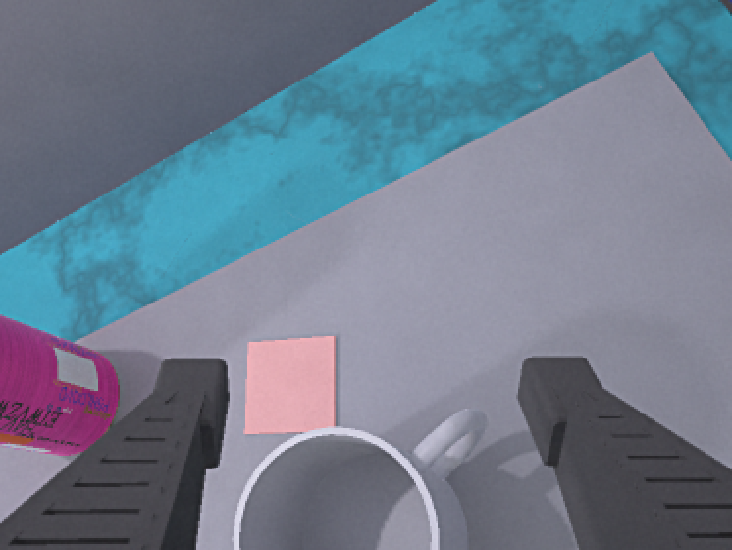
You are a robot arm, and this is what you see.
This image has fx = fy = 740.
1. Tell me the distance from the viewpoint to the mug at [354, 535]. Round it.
15 inches.
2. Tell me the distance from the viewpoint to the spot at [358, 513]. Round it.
15 inches.
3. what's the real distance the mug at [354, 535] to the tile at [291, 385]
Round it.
3 inches.
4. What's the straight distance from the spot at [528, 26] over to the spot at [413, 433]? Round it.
10 inches.
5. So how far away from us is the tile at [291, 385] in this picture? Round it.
16 inches.
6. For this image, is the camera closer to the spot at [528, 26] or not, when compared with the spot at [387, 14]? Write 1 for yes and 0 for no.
1
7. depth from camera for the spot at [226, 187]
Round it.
19 inches.
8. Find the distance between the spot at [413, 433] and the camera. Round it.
15 inches.
